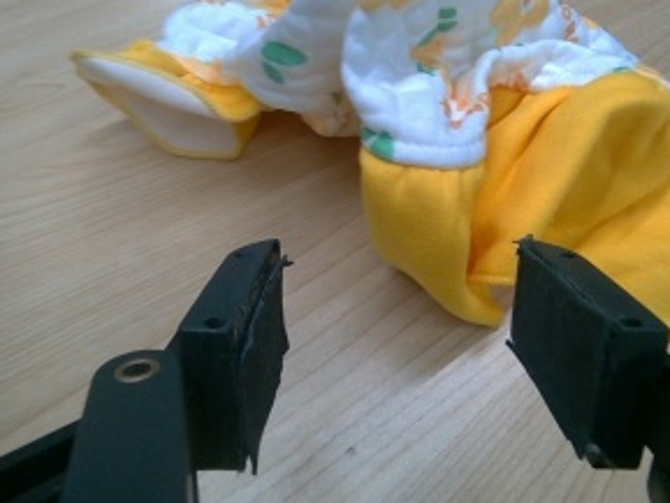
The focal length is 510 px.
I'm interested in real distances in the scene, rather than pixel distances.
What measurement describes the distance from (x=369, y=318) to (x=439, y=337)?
0.079 feet

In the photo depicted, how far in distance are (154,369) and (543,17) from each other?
0.167 metres

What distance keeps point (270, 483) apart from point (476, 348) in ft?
0.253

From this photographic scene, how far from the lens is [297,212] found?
0.653ft

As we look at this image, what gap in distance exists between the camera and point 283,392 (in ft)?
0.521

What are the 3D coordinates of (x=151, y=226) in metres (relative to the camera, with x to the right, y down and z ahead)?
(-0.071, -0.010, 0.197)

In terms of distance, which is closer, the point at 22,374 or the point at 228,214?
the point at 22,374

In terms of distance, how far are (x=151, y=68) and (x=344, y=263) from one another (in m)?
0.099

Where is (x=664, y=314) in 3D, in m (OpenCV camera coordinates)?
(0.110, 0.021, 0.164)

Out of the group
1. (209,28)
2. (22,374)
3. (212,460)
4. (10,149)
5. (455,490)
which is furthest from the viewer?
(10,149)

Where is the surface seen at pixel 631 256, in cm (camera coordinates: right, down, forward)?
(10.2, 0.2, 16.9)

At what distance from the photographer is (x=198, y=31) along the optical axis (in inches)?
7.58

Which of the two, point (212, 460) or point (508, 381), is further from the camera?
point (508, 381)

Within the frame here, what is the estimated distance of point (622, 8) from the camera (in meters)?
0.280

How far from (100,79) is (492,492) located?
0.194m

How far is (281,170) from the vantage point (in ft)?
0.695

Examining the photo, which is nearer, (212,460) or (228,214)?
(212,460)

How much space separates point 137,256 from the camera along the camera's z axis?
0.188 m

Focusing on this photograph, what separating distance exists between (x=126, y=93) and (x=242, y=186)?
0.056 m

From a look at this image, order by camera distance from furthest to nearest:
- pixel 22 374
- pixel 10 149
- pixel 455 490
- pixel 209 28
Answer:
1. pixel 10 149
2. pixel 209 28
3. pixel 22 374
4. pixel 455 490

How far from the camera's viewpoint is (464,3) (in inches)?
5.72

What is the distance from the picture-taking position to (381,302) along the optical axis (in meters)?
0.176

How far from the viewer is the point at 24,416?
0.511 feet
